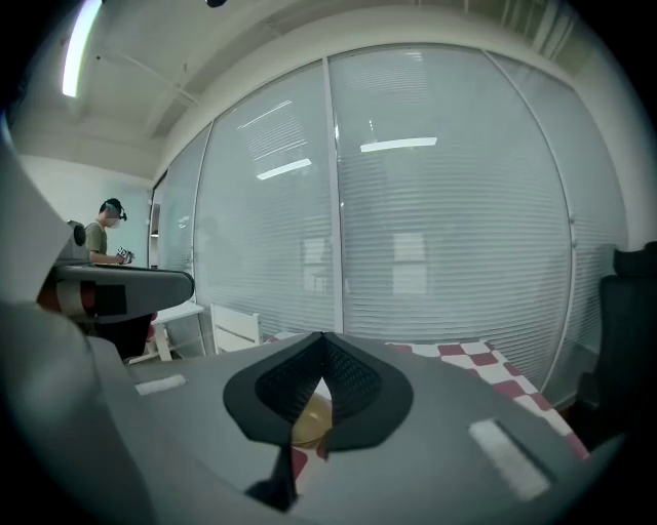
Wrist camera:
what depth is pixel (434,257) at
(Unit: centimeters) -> 45.9 centimeters
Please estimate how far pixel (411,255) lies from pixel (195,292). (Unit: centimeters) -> 132.8 centimeters
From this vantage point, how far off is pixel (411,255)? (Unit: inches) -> 19.2 inches
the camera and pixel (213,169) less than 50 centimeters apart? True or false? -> false
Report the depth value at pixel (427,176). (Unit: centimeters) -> 45.2 centimeters
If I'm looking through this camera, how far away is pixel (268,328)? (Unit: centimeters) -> 68.4 centimeters
